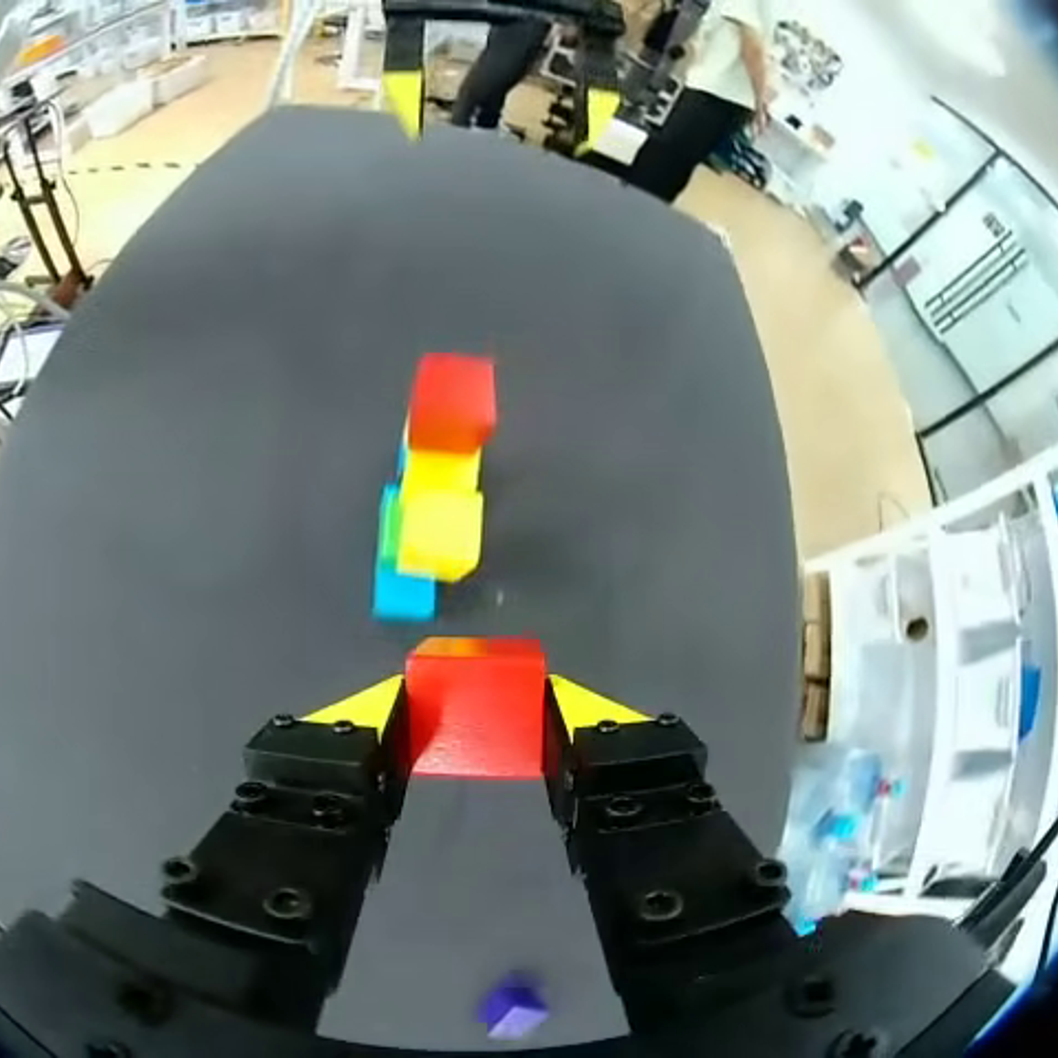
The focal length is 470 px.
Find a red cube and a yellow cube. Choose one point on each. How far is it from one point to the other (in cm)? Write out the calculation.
Red cube: at (450, 397), depth ≈ 17.5 cm
Yellow cube: at (441, 523), depth ≈ 18.9 cm
Difference across the image ≈ 4.9 cm
Depth difference = 18.9 − 17.5 = 1.4 cm
Distance = √(difference across the image² + depth difference²) = √(4.9² + 1.4²) = 5.1 cm
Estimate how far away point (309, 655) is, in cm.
23.5
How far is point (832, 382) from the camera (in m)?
1.791
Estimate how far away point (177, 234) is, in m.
0.295
